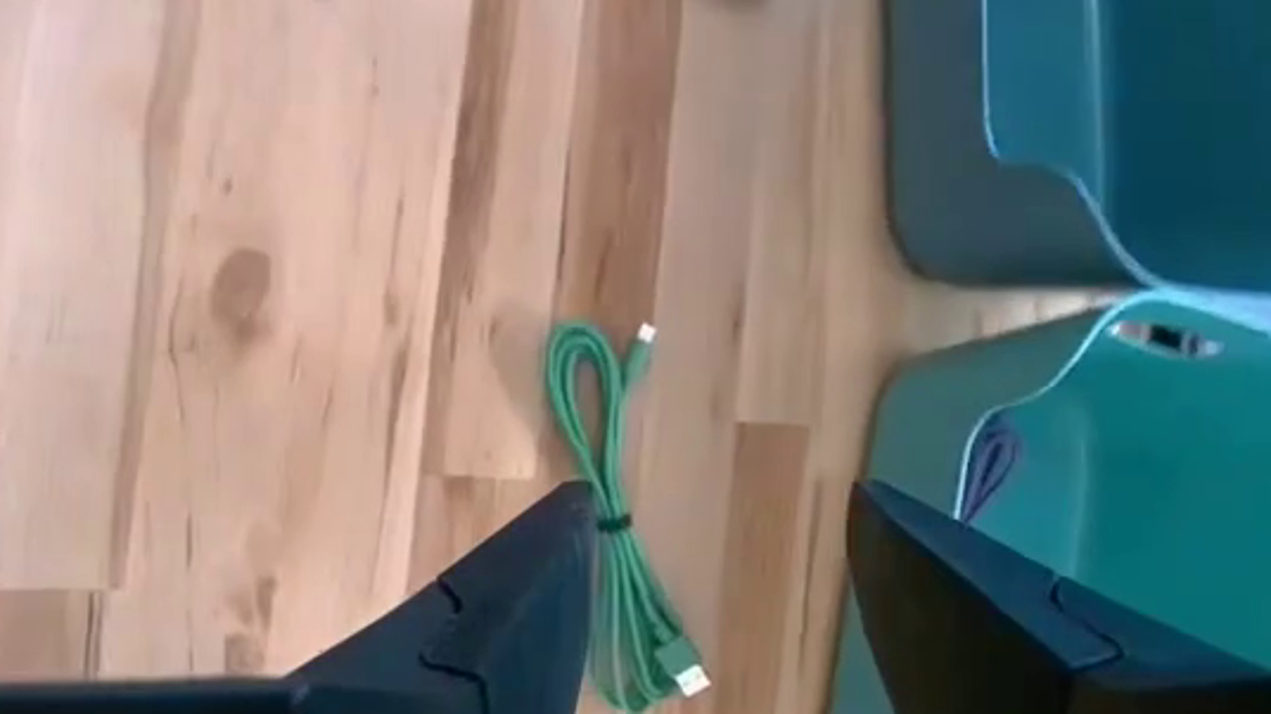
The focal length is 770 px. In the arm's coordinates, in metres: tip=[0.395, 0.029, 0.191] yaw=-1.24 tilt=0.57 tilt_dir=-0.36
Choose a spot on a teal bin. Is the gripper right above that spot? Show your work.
Teal bin: at (1132, 435)
Where the gripper would land: (485, 458)
Error right in the picture ≈ 0.330 m
Error up in the picture ≈ 0.010 m
Picture right, in the arm's axes = (cos(yaw), sin(yaw)) = (cos(-1.24), sin(-1.24)) = (0.325, -0.946)
Picture up, in the arm's axes = (-sin(yaw), cos(yaw)) = (0.946, 0.325)
Move = error right * picture right + error up * picture up = 0.330 * (0.325, -0.946) + 0.010 * (0.946, 0.325) = (0.117, -0.309) m
Target = tip + move = (0.395, 0.029) + (0.117, -0.309) = (0.512, -0.280) m
Length of the move = sqrt(0.117^2 + (-0.309)^2) = 0.330 m
Lined up (within 0.02 m)? 0.330 >= 0.02, so no
